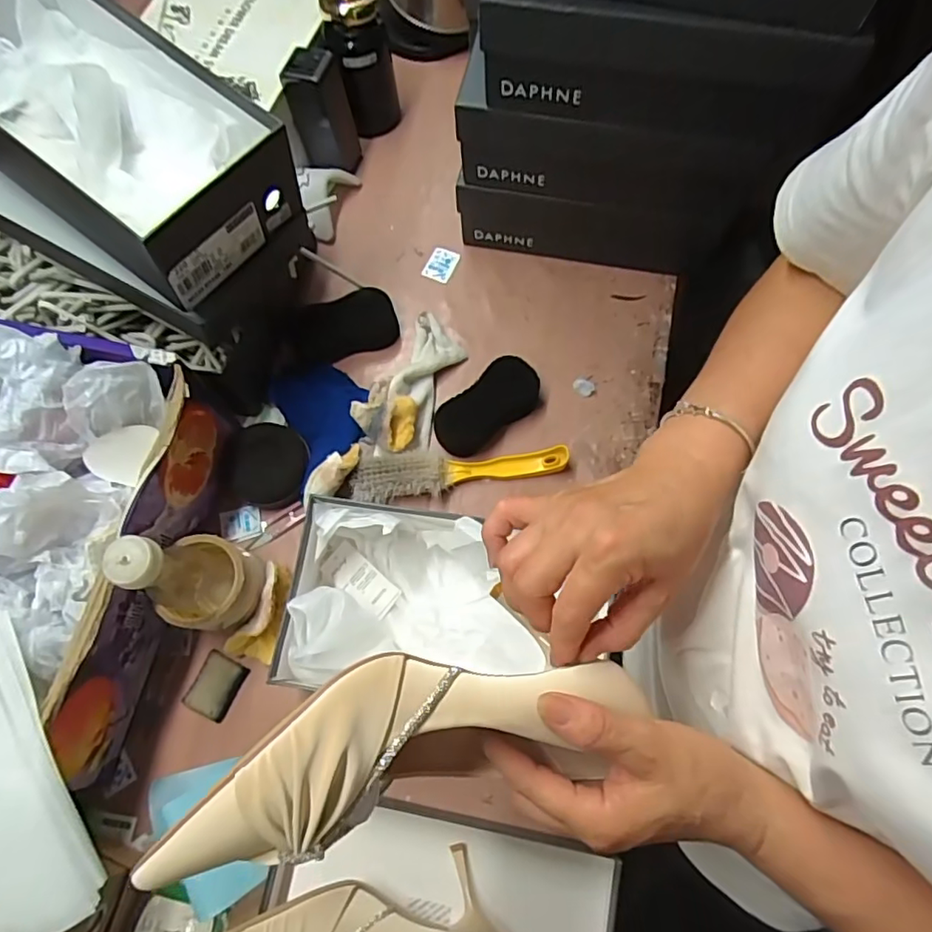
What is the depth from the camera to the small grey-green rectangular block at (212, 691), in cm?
58.7
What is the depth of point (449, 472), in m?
0.608
